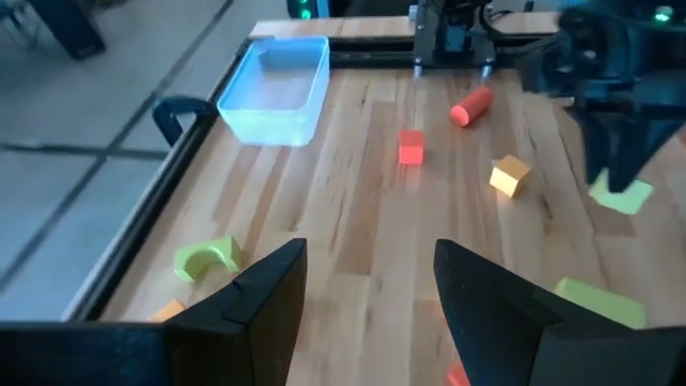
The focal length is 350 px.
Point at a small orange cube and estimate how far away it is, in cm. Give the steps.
Pixel: (411, 153)
Edge pixels: (411, 131), (411, 164)
Size in the image = 164 − 131 = 33 px
Physical size ≈ 4.2 cm
Depth = focal length × physical size / size in the image = 350 × 4.2 / 33 = 44.5 cm
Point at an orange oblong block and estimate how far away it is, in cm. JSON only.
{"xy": [465, 112], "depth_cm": 46.1}
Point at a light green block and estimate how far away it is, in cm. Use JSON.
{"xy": [620, 309], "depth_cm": 28.0}
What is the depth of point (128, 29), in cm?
291.7
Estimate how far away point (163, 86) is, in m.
2.281
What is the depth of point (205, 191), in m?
0.455
